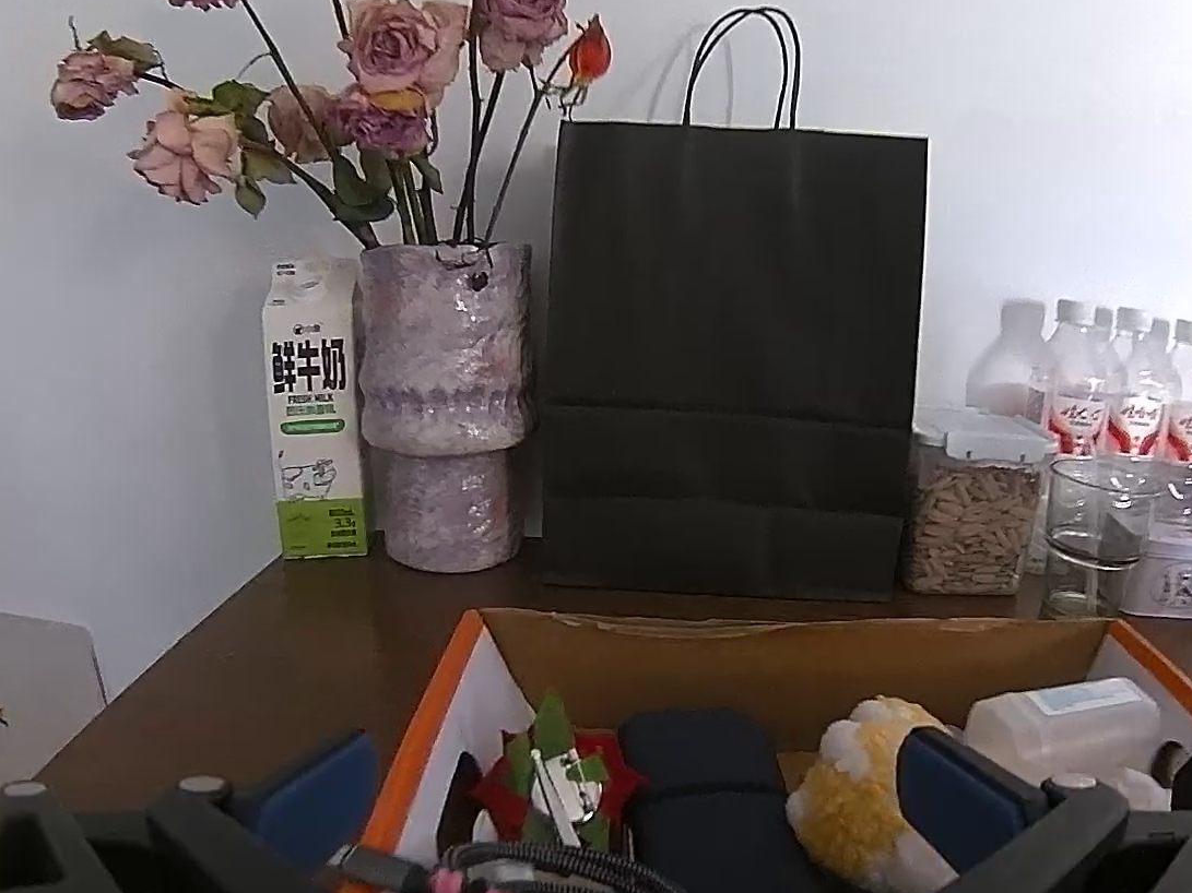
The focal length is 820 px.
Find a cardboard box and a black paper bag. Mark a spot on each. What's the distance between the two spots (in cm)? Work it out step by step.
Cardboard box: pixel (794, 677), depth ≈ 38.7 cm
Black paper bag: pixel (733, 297), depth ≈ 53.2 cm
Offset across the image ≈ 22.9 cm
Depth offset = 53.2 - 38.7 = 14.5 cm
Straight-line distance = √(offset across the image² + depth offset²) = √(22.9² + 14.5²) = 27.1 cm
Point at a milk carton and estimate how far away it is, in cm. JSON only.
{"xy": [308, 312], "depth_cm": 56.7}
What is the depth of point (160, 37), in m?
0.578
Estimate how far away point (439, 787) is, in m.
0.274
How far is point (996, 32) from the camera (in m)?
0.534
